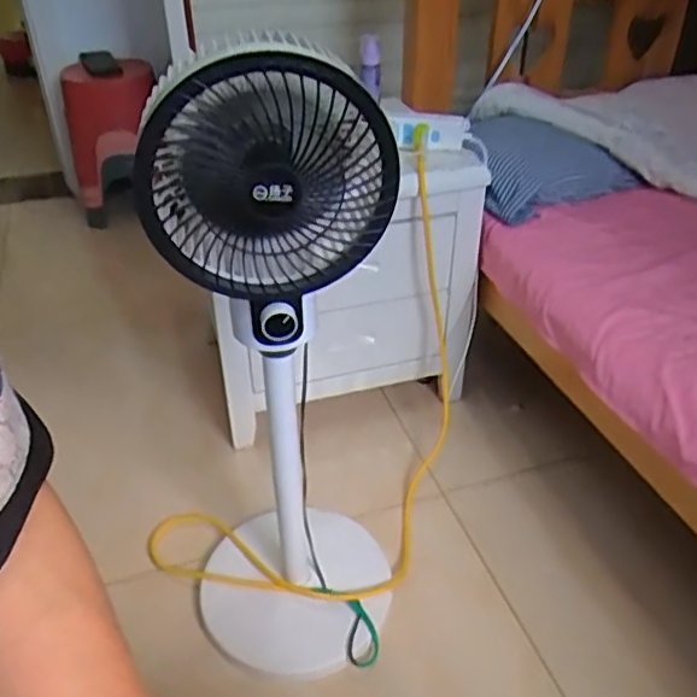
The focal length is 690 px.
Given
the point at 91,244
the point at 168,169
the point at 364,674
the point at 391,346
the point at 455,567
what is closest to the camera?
the point at 168,169

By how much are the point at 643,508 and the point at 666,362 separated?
0.935 feet

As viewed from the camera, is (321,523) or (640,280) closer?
(640,280)

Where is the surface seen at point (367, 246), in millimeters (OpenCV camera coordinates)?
(17, -92, 624)

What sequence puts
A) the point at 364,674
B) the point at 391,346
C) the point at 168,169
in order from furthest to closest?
the point at 391,346 > the point at 364,674 > the point at 168,169

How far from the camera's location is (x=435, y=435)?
1306mm

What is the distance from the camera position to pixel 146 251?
81.22 inches

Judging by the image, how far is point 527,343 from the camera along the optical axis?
3.634 feet

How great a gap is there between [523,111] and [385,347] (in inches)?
21.18

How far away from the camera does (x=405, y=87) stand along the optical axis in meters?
1.40

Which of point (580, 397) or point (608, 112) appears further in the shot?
point (608, 112)

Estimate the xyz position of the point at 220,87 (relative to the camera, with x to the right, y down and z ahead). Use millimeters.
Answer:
(-98, -199, 530)

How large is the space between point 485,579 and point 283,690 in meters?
0.34

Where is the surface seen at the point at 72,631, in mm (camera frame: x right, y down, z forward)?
(-122, 125, 307)

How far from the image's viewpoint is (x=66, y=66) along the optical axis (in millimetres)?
2036

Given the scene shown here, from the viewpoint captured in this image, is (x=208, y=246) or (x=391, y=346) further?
(x=391, y=346)

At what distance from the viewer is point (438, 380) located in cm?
131.4

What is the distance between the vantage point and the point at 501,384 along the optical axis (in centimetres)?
139.4

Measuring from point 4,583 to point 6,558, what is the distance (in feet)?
0.03

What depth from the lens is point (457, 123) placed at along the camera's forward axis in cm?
111.5

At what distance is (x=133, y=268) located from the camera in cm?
208.0

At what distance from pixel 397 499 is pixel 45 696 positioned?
981 millimetres

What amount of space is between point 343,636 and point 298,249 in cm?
59.9
